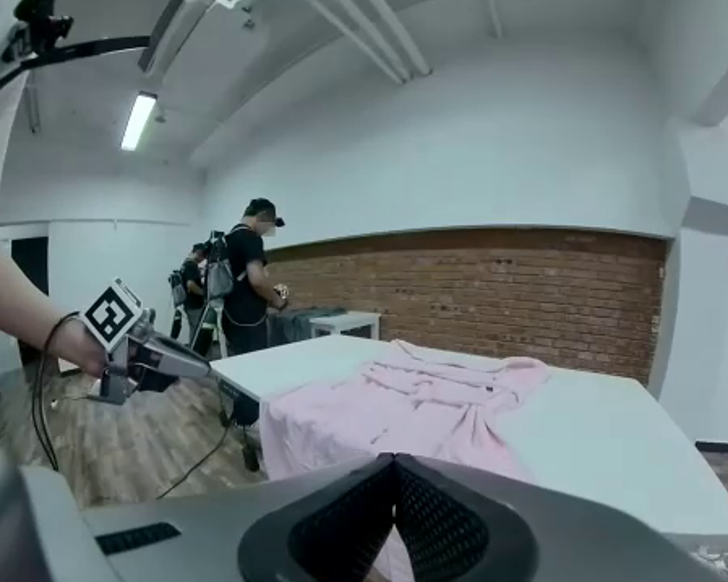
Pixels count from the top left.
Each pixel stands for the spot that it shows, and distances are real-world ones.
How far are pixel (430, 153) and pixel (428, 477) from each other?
Best guess: 2012 millimetres.
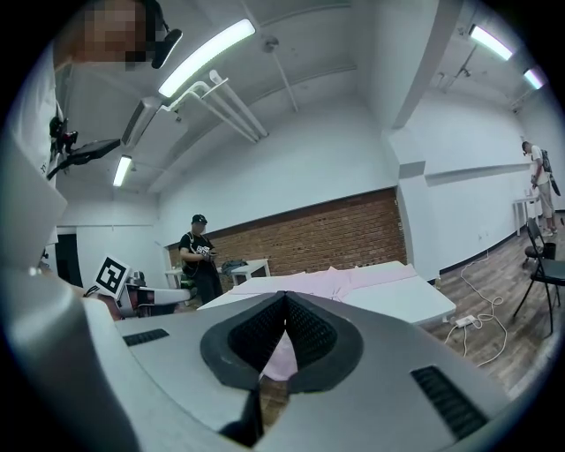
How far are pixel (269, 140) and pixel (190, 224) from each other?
Best guess: 2411 millimetres.
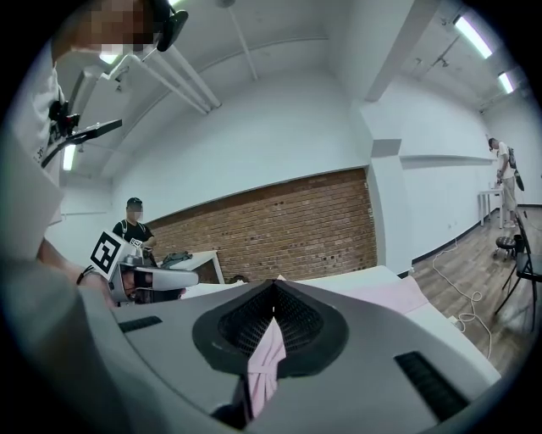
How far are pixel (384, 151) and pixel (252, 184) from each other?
Best guess: 1519 millimetres.
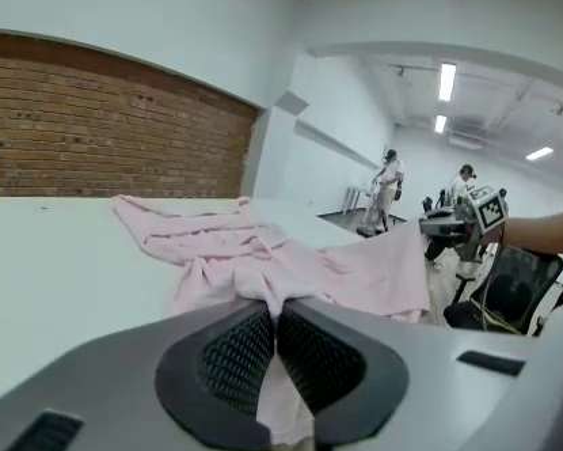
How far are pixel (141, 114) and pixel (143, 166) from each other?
Best guess: 382 millimetres.
